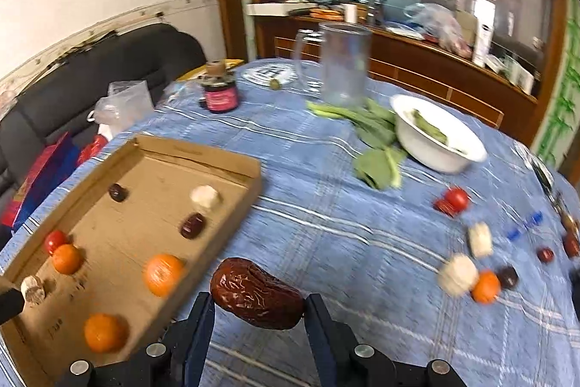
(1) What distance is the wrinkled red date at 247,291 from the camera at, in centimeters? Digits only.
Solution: 11.1
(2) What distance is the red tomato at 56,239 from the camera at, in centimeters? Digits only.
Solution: 24.0
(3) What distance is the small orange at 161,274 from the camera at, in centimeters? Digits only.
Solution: 19.8
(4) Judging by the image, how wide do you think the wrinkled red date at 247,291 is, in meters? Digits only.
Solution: 0.024
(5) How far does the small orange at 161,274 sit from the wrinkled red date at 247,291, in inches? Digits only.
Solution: 4.5
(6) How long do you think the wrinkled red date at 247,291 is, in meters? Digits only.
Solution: 0.044
